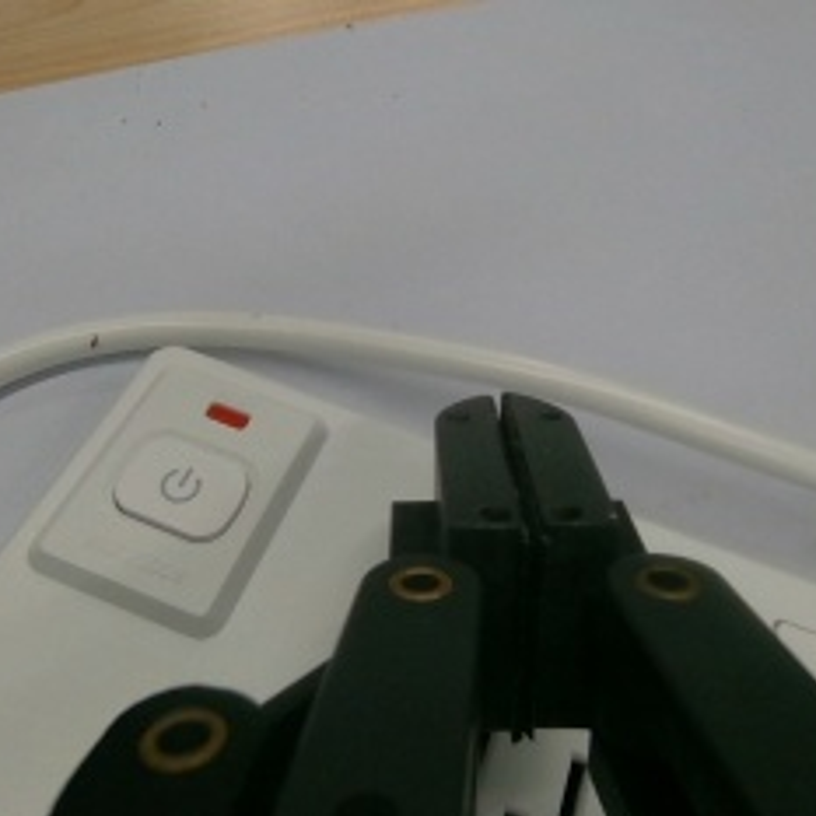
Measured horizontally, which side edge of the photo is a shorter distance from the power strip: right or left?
Left
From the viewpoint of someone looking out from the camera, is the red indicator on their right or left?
Left
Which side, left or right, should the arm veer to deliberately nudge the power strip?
Left
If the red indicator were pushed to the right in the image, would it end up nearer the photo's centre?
Yes
